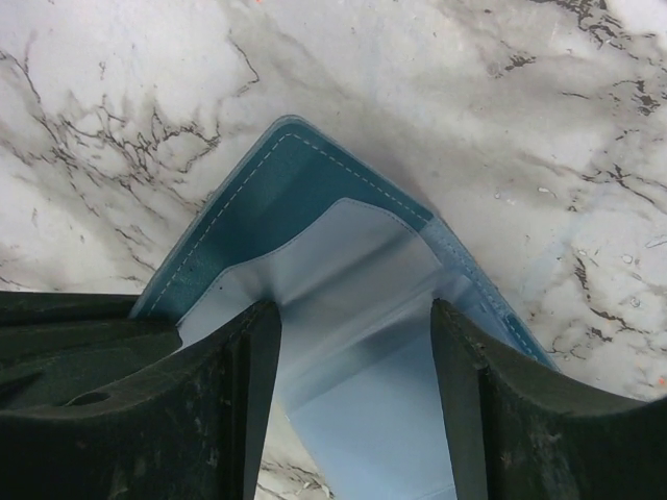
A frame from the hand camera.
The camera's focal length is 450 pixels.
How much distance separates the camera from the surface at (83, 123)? about 19.2cm
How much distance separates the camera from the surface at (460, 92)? about 12.9cm
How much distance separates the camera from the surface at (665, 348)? about 12.6cm
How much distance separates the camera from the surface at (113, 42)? about 17.4cm
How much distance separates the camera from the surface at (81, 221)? about 21.1cm
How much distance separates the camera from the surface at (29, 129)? about 20.6cm
